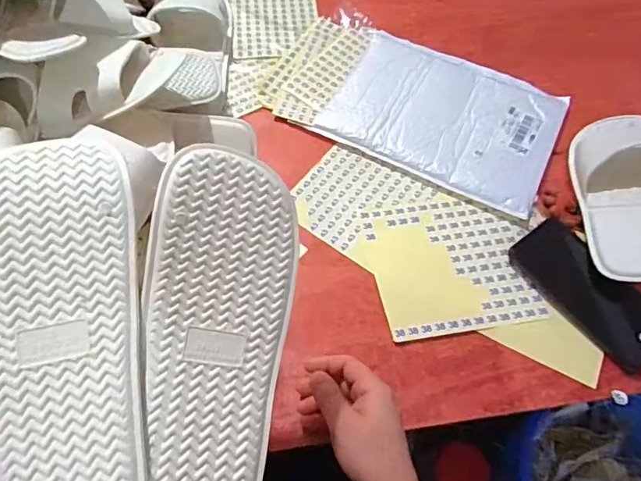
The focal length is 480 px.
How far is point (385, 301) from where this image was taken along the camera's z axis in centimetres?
52.2

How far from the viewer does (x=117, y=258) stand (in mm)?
276

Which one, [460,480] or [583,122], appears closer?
[583,122]

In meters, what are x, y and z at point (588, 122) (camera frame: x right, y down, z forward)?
(0.332, -0.149, 0.649)

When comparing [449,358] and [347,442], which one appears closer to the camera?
[347,442]

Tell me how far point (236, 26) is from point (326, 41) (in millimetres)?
139

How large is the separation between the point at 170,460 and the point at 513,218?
45.8 centimetres

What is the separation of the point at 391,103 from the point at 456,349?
0.317 meters

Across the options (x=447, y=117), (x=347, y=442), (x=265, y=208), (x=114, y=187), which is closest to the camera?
(x=114, y=187)

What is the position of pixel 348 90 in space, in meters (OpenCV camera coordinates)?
(0.033, -0.199, 0.646)

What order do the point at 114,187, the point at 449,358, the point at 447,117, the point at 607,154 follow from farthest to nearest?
the point at 447,117
the point at 607,154
the point at 449,358
the point at 114,187

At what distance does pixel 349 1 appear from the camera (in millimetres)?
743

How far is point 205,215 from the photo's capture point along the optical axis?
0.301 meters

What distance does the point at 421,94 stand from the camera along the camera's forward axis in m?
0.649

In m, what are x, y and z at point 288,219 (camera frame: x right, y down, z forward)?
(-0.024, -0.015, 0.329)

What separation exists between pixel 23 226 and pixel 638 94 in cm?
74.2

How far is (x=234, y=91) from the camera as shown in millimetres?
644

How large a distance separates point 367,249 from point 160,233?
30.1cm

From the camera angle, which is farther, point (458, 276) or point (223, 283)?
point (458, 276)

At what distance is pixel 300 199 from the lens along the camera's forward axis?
22.49 inches

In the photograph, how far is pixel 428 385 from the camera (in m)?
0.487

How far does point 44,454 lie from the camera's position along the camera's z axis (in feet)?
0.816

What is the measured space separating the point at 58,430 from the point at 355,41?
24.29 inches
